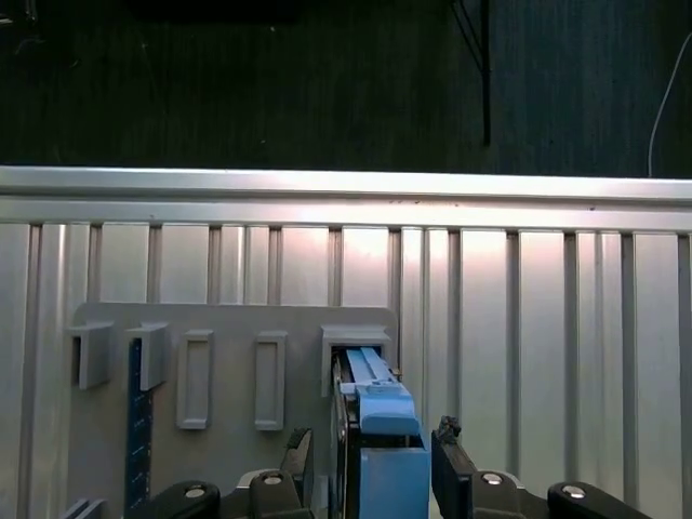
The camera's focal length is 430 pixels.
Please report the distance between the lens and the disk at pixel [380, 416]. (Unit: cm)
12.3 cm
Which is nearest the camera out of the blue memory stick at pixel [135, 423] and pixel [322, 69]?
The blue memory stick at pixel [135, 423]
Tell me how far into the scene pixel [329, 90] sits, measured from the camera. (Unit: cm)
112.2 cm
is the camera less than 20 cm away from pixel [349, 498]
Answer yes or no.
Yes
